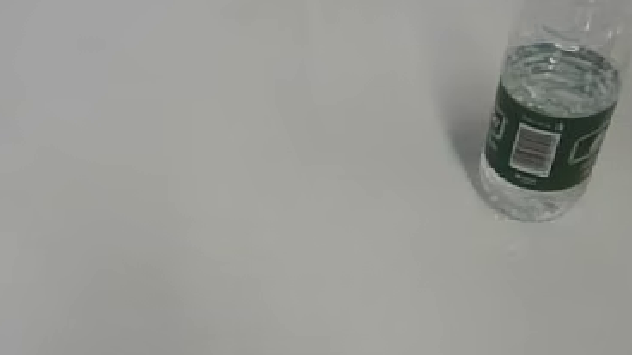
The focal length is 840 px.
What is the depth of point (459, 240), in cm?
44.6
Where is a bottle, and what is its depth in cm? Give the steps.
Position in the image: (571, 47)
Edge pixels: (512, 39), (621, 70)
Size in the image = sqrt((621 - 512)^2 + (70 - 39)^2) = 113 px
Real size: about 5.0 cm
Depth = focal length * real size / size in the image = 840 * 5.0 / 113 = 37.2 cm
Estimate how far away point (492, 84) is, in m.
0.533
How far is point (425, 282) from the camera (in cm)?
42.7
